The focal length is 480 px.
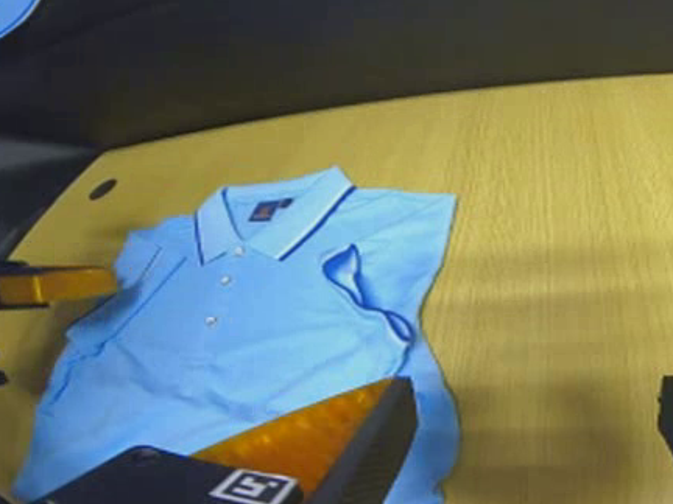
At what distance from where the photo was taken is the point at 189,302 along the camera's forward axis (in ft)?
1.376

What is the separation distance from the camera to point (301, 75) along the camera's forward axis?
0.564 metres

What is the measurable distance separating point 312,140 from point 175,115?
288 mm

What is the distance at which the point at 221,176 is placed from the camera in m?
0.576

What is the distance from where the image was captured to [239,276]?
1.367ft

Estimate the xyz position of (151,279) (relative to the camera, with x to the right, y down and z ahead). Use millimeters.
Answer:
(-206, 35, 466)

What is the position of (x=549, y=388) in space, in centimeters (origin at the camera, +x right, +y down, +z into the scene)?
(11.5, 9.2, 24.1)

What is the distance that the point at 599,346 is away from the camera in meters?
0.243

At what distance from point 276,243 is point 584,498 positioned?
1.084 feet

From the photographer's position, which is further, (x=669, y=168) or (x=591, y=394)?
(x=669, y=168)

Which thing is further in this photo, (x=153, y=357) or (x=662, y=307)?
(x=153, y=357)

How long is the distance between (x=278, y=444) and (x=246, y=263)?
322 mm

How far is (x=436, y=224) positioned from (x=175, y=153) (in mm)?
497

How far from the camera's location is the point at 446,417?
255mm

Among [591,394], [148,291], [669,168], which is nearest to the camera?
[591,394]

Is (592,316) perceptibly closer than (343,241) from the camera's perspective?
Yes

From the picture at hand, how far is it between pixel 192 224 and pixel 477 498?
1.374 feet

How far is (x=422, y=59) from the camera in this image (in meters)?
0.498

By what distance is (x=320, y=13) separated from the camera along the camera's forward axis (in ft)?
1.520

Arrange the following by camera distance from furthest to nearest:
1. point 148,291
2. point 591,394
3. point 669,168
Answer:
point 148,291 > point 669,168 > point 591,394

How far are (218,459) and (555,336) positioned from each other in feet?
0.755

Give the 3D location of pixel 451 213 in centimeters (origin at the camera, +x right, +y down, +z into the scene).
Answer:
(9.2, -3.5, 37.1)

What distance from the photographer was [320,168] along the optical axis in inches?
19.84
